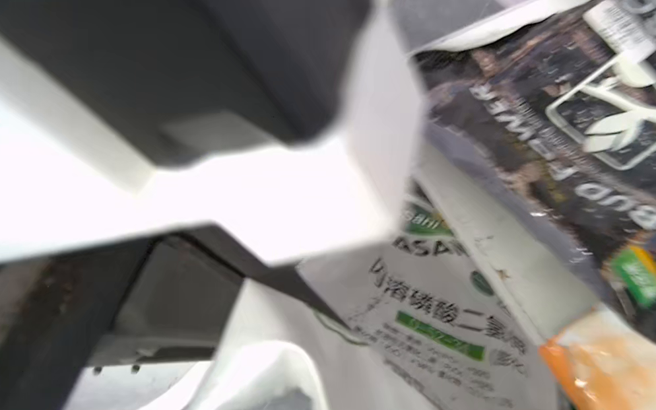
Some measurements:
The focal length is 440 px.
Tell me the distance from the viewpoint to the spot at (272, 189). Answer in mm.
Answer:
58 mm
From this vantage point, how far off is the spot at (639, 306)? Answer in mm.
Answer:
142 mm
whats closer to the camera the spot at (51, 195) or the spot at (641, 117)
Answer:
the spot at (51, 195)
